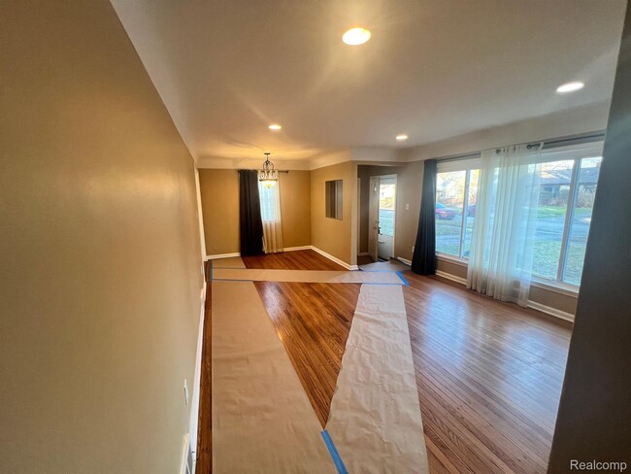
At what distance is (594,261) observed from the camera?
0.73m

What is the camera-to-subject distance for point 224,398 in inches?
79.0

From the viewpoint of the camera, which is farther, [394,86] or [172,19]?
[394,86]

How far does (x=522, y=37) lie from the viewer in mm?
1412

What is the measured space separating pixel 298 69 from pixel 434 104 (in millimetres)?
1469

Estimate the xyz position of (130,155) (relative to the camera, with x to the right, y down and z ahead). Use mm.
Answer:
(-674, -295, 928)

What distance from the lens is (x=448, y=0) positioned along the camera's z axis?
1.13m

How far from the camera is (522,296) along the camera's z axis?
3486mm

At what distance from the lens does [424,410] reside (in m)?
1.88

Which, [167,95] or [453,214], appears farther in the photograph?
[453,214]

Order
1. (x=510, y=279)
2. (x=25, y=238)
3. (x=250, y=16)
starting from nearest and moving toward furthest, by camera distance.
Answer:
1. (x=25, y=238)
2. (x=250, y=16)
3. (x=510, y=279)

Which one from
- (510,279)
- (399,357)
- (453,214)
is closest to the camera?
(399,357)

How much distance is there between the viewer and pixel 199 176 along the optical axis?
19.3ft

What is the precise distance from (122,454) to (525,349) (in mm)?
3322

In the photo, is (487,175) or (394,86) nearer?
(394,86)

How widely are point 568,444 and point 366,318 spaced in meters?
2.47

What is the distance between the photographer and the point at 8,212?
0.35 m

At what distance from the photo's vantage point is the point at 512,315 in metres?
3.29

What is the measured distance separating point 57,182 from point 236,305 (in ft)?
11.3

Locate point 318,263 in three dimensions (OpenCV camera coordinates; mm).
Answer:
(77, 607, 5789)

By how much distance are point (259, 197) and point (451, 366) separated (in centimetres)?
531

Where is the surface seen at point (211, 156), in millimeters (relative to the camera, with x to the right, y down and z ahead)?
(-2342, -1797, 5715)

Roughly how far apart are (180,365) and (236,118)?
7.77 feet
